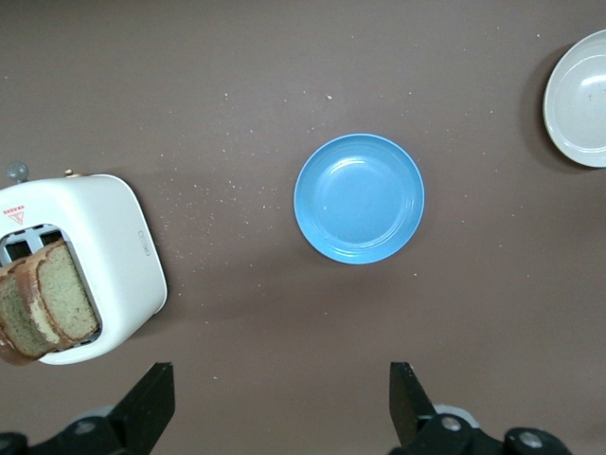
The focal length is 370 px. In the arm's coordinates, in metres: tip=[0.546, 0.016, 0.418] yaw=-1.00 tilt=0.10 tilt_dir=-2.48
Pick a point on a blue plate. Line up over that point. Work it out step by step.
Blue plate: pixel (358, 190)
Spot straight below the gripper: (296, 222)
Gap right in the image ≈ 0.097 m
Gap up in the image ≈ 0.046 m
Image right, in the arm's axes = (cos(yaw), sin(yaw)) = (cos(-1.00), sin(-1.00)) = (0.540, -0.841)
Image up, in the arm's axes = (-sin(yaw), cos(yaw)) = (0.841, 0.540)
Move = gap right · image right + gap up · image up = 0.097 · (0.540, -0.841) + 0.046 · (0.841, 0.540) = (0.091, -0.057) m
Goal = tip + move = (0.546, 0.016) + (0.091, -0.057) = (0.637, -0.041) m
Length of the move = √(0.091² + (-0.057)²) = 0.107 m
Lined up already (within 0.02 m)? 0.107 ≥ 0.02, so no
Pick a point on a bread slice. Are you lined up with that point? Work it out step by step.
Bread slice: pixel (51, 289)
Spot straight below the gripper: (296, 222)
Gap right in the image ≈ -0.250 m
Gap up in the image ≈ -0.032 m
Image right, in the arm's axes = (cos(yaw), sin(yaw)) = (cos(-1.00), sin(-1.00)) = (0.540, -0.841)
Image up, in the arm's axes = (-sin(yaw), cos(yaw)) = (0.841, 0.540)
Move = gap right · image right + gap up · image up = -0.250 · (0.540, -0.841) + (-0.032) · (0.841, 0.540) = (-0.162, 0.193) m
Goal = tip + move = (0.546, 0.016) + (-0.162, 0.193) = (0.384, 0.209) m
Length of the move = √((-0.162)² + 0.193²) = 0.252 m
Lined up (within 0.02 m)? 0.252 ≥ 0.02, so no
